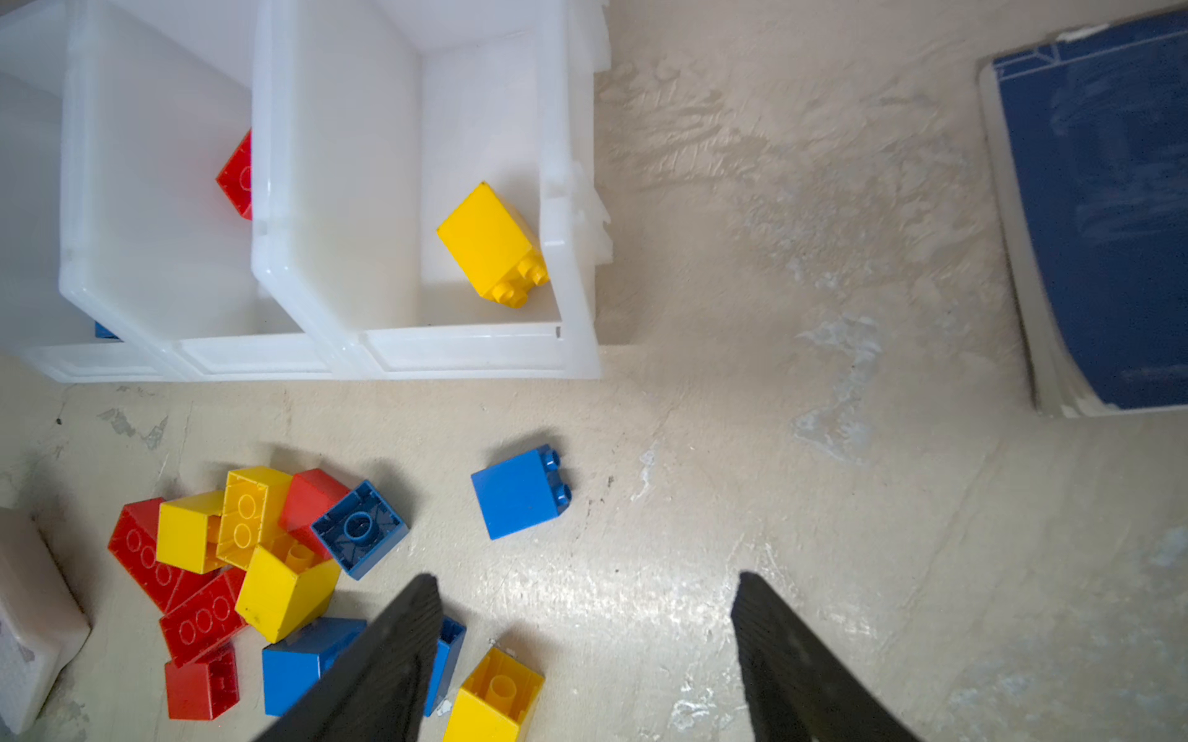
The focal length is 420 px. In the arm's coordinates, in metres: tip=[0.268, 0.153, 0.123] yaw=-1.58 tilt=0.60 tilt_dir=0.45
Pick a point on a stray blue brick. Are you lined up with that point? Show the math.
Stray blue brick: at (361, 529)
Where the gripper would land if lowered vertically: (649, 494)
Gap right in the image ~ -0.154 m
Gap up in the image ~ -0.023 m
Image right, in the arm's axes = (cos(yaw), sin(yaw)) = (cos(-1.58), sin(-1.58)) = (-0.009, -1.000)
Image up, in the arm's axes = (-sin(yaw), cos(yaw)) = (1.000, -0.009)
Move = gap right * image right + gap up * image up = -0.154 * (-0.009, -1.000) + (-0.023) * (1.000, -0.009) = (-0.022, 0.154) m
Target = tip + move = (0.268, 0.153) + (-0.022, 0.154) = (0.246, 0.307) m
Distance to move = sqrt((-0.022)**2 + 0.154**2) = 0.156 m
Lined up (within 0.02 m)? 0.156 >= 0.02, so no
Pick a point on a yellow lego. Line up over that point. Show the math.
Yellow lego: at (489, 238)
Where the gripper would land if lowered vertically: (649, 494)
Gap right in the image ~ -0.064 m
Gap up in the image ~ 0.109 m
Image right, in the arm's axes = (cos(yaw), sin(yaw)) = (cos(-1.58), sin(-1.58)) = (-0.009, -1.000)
Image up, in the arm's axes = (-sin(yaw), cos(yaw)) = (1.000, -0.009)
Move = gap right * image right + gap up * image up = -0.064 * (-0.009, -1.000) + 0.109 * (1.000, -0.009) = (0.110, 0.063) m
Target = tip + move = (0.268, 0.153) + (0.110, 0.063) = (0.378, 0.216) m
Distance to move = sqrt(0.110**2 + 0.063**2) = 0.127 m
Lined up before moving (within 0.02 m)? 0.127 >= 0.02, so no
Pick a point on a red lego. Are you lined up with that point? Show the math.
Red lego: at (204, 684)
Where the gripper would land if lowered vertically: (649, 494)
Gap right in the image ~ -0.271 m
Gap up in the image ~ -0.120 m
Image right, in the arm's axes = (cos(yaw), sin(yaw)) = (cos(-1.58), sin(-1.58)) = (-0.009, -1.000)
Image up, in the arm's axes = (-sin(yaw), cos(yaw)) = (1.000, -0.009)
Move = gap right * image right + gap up * image up = -0.271 * (-0.009, -1.000) + (-0.120) * (1.000, -0.009) = (-0.118, 0.272) m
Target = tip + move = (0.268, 0.153) + (-0.118, 0.272) = (0.150, 0.425) m
Distance to move = sqrt((-0.118)**2 + 0.272**2) = 0.296 m
Lined up (within 0.02 m)? 0.296 >= 0.02, so no
